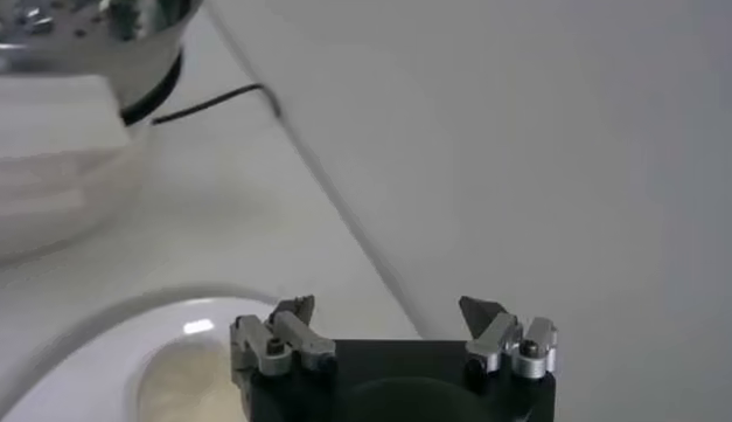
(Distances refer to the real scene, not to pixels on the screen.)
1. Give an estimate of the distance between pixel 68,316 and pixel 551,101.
around 46.5 cm
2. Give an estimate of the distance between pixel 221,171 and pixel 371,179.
around 19.5 cm
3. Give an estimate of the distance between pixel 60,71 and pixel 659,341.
around 50.7 cm
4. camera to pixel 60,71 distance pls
around 19.6 cm
